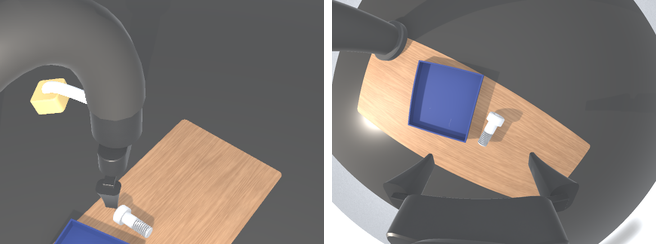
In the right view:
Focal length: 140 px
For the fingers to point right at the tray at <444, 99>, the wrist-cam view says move up.
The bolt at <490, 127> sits 257 mm from the camera.
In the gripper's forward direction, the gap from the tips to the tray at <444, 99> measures 148 mm.
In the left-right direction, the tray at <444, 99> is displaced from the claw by 77 mm to the left.
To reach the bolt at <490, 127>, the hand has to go right.
